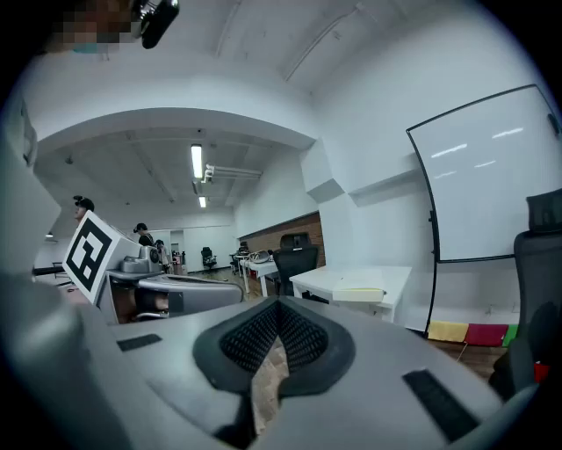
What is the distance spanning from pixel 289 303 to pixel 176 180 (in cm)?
500.4

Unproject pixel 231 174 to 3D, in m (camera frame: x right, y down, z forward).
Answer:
(-1.142, -1.283, 2.856)

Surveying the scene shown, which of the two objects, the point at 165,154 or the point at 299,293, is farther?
the point at 165,154

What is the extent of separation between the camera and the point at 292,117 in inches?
45.22

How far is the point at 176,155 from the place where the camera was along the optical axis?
2437mm

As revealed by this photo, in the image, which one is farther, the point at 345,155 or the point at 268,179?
the point at 268,179

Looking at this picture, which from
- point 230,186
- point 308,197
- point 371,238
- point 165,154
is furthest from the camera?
point 230,186

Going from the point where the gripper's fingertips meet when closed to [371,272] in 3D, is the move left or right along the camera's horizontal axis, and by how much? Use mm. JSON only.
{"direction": "right", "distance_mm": 557}

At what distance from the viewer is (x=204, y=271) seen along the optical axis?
4.860 metres

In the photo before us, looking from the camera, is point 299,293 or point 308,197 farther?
point 308,197

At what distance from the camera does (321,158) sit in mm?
1236

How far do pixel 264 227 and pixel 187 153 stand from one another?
8.521ft

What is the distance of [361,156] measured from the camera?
3.382ft

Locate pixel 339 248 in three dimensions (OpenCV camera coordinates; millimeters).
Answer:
(621, 198, 1318)

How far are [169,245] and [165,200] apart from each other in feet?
6.242

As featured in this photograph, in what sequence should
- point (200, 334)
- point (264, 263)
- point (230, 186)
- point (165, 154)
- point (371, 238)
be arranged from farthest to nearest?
point (230, 186) > point (165, 154) > point (264, 263) > point (371, 238) > point (200, 334)

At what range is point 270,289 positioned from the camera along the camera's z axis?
2377 millimetres

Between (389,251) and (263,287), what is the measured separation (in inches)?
62.35

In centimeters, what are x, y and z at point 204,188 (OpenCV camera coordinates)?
(-243.0, -130.7, 379.0)

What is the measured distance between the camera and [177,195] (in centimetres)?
444.6

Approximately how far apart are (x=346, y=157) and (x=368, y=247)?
940 mm

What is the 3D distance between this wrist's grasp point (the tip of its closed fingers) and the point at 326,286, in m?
0.803

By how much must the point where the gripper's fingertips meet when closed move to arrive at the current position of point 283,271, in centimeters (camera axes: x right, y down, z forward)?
(3.8, 40.0, 129.5)

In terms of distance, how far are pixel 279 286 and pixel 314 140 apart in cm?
175.6

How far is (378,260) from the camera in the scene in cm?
109.7

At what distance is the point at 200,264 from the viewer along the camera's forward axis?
482.9 cm

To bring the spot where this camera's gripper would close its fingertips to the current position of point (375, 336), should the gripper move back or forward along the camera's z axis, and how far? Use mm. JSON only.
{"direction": "back", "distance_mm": 61}
